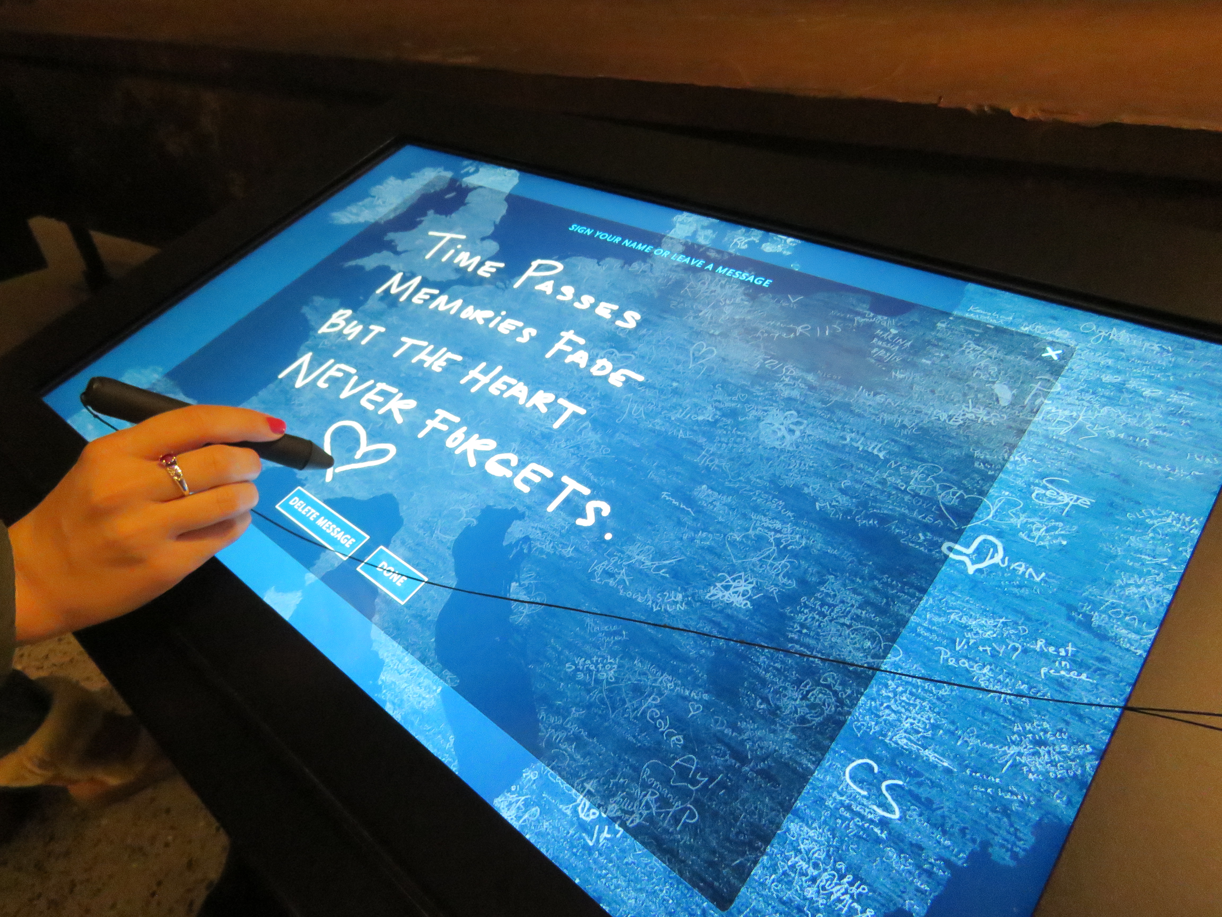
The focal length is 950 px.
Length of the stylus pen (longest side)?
About 145 millimeters.
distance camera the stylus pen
About 540 millimeters.
